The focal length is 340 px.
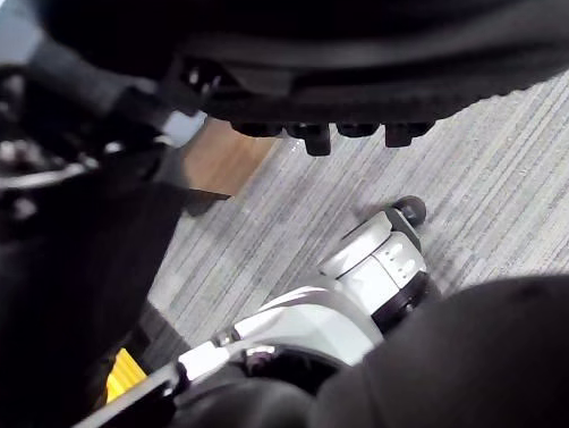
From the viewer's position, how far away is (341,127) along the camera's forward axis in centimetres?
10.9

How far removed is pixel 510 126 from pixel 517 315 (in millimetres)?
666

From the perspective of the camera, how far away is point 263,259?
73.2 cm

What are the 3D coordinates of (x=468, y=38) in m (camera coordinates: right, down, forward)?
(0.028, -0.026, 0.049)

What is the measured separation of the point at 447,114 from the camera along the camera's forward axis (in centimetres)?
8.0

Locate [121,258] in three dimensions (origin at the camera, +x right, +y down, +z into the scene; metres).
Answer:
(-0.033, 0.009, 0.073)

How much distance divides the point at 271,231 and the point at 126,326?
25.13 inches

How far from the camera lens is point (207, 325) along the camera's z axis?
2.499ft

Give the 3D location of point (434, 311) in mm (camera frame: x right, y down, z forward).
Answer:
(35, 23, 80)

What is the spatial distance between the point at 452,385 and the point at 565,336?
0.070 feet

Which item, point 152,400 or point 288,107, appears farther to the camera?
point 152,400

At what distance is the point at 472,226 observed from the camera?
602mm

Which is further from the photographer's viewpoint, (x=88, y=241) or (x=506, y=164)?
(x=506, y=164)

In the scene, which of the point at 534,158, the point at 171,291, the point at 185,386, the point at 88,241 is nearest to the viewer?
the point at 88,241

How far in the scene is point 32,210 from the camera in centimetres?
5.2

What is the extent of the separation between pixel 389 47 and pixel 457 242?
25.05 inches

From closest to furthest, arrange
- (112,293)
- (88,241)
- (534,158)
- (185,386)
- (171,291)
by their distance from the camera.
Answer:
(88,241), (112,293), (185,386), (534,158), (171,291)

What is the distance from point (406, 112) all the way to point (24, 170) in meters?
0.07

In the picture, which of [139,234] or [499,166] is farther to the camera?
[499,166]

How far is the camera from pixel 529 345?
60mm

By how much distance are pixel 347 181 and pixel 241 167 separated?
21.5 cm

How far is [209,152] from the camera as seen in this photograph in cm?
58.7

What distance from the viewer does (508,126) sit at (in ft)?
1.96
